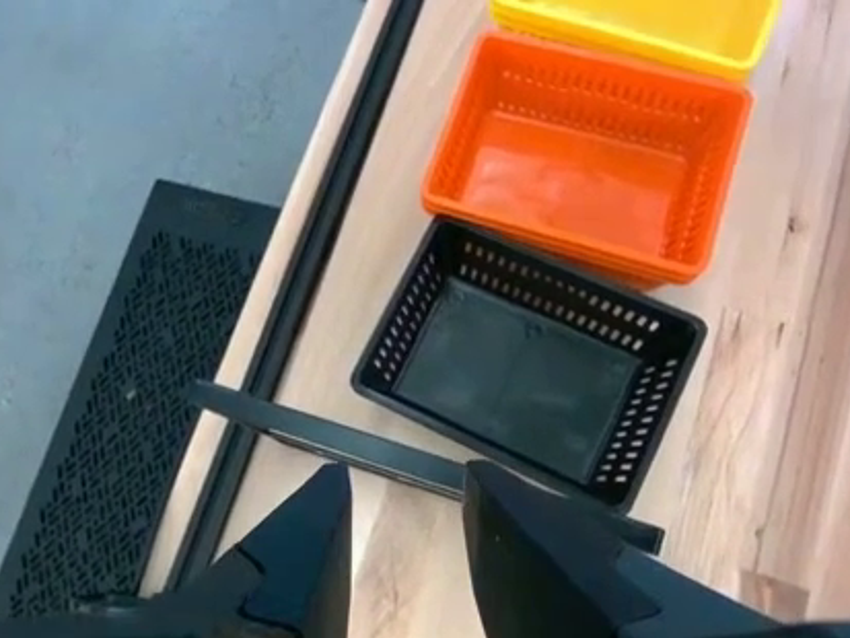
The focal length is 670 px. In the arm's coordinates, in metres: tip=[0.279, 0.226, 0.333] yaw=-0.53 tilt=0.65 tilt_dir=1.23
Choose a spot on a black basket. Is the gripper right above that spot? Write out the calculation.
Black basket: pixel (523, 357)
Where the gripper would land: (437, 552)
Offset right in the image ≈ 0.058 m
Offset up in the image ≈ 0.115 m
Image right, in the arm's axes = (cos(yaw), sin(yaw)) = (cos(-0.53), sin(-0.53)) = (0.863, -0.506)
Image up, in the arm's axes = (-sin(yaw), cos(yaw)) = (0.506, 0.863)
Move = offset right × image right + offset up × image up = 0.058 × (0.863, -0.506) + 0.115 × (0.506, 0.863) = (0.108, 0.070) m
New position = tip + move = (0.279, 0.226) + (0.108, 0.070) = (0.387, 0.296) m
Length of the move = √(0.108² + 0.070²) = 0.129 m
Lined up (within 0.02 m)? 0.129 ≥ 0.02, so no
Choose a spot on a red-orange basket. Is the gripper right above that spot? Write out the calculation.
Red-orange basket: pixel (587, 153)
Where the gripper would land: (437, 552)
Offset right in the image ≈ 0.106 m
Offset up in the image ≈ 0.246 m
Image right, in the arm's axes = (cos(yaw), sin(yaw)) = (cos(-0.53), sin(-0.53)) = (0.863, -0.506)
Image up, in the arm's axes = (-sin(yaw), cos(yaw)) = (0.506, 0.863)
Move = offset right × image right + offset up × image up = 0.106 × (0.863, -0.506) + 0.246 × (0.506, 0.863) = (0.216, 0.159) m
New position = tip + move = (0.279, 0.226) + (0.216, 0.159) = (0.495, 0.385) m
Length of the move = √(0.216² + 0.159²) = 0.268 m
Lined up (within 0.02 m)? 0.268 ≥ 0.02, so no
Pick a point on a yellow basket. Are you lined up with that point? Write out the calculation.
Yellow basket: pixel (704, 33)
Where the gripper would land: (437, 552)
Offset right in the image ≈ 0.169 m
Offset up in the image ≈ 0.290 m
Image right, in the arm's axes = (cos(yaw), sin(yaw)) = (cos(-0.53), sin(-0.53)) = (0.863, -0.506)
Image up, in the arm's axes = (-sin(yaw), cos(yaw)) = (0.506, 0.863)
Move = offset right × image right + offset up × image up = 0.169 × (0.863, -0.506) + 0.290 × (0.506, 0.863) = (0.293, 0.165) m
New position = tip + move = (0.279, 0.226) + (0.293, 0.165) = (0.572, 0.391) m
Length of the move = √(0.293² + 0.165²) = 0.336 m
Lined up (within 0.02 m)? 0.336 ≥ 0.02, so no
